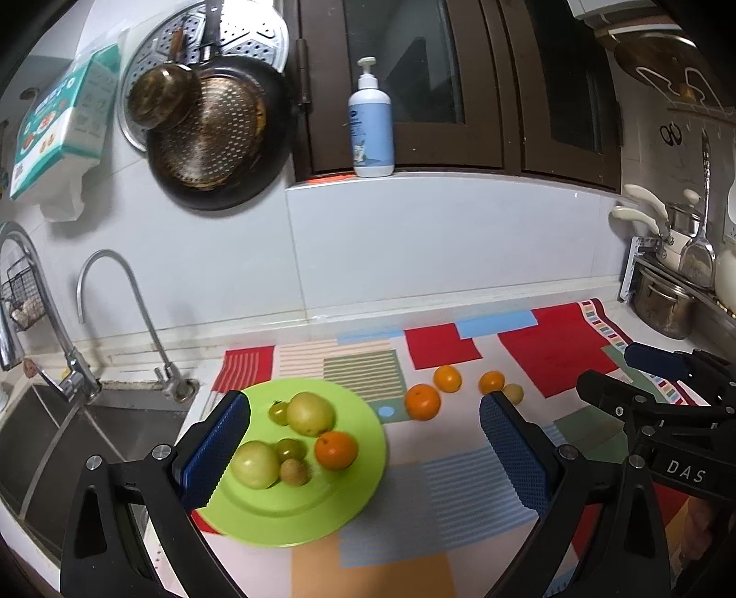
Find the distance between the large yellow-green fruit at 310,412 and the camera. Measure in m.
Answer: 0.272 meters.
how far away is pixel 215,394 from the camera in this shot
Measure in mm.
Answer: 339 millimeters.
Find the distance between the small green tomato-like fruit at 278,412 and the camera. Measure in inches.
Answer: 11.6 inches.
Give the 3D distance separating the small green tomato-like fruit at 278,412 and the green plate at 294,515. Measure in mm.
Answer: 122 millimeters.
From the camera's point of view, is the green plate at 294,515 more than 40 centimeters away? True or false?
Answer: False.
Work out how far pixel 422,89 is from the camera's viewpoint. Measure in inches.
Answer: 14.1 inches.
